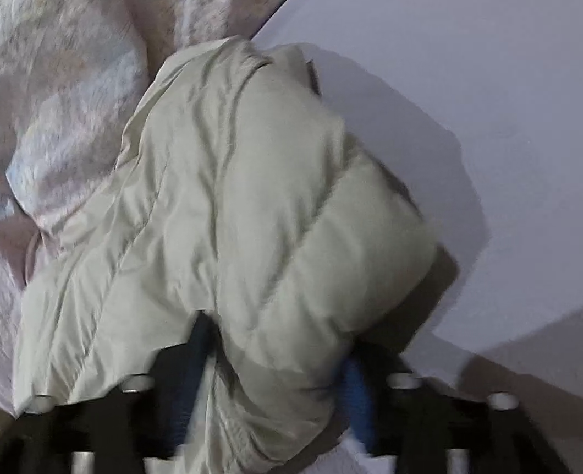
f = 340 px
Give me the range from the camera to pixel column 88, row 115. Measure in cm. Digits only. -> 24.5
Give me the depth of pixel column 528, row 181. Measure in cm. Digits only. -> 8.5
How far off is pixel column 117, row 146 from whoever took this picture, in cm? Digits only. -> 26.5
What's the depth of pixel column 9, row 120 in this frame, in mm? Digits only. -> 245
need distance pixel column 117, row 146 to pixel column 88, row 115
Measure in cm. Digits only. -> 4.1
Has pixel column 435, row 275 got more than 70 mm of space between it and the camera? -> yes
